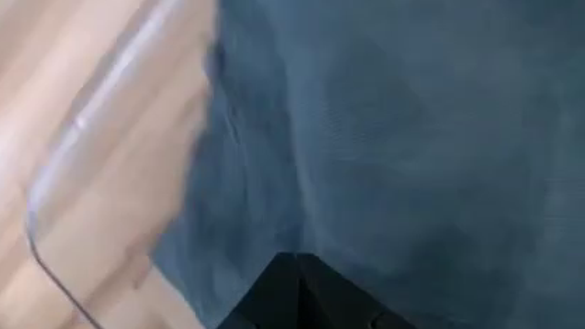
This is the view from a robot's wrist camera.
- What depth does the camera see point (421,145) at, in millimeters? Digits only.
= 239
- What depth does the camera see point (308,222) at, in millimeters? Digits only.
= 244
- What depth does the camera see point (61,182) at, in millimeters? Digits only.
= 288
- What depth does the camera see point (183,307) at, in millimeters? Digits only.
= 258
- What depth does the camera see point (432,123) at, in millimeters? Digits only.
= 240
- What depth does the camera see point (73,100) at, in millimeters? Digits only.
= 295
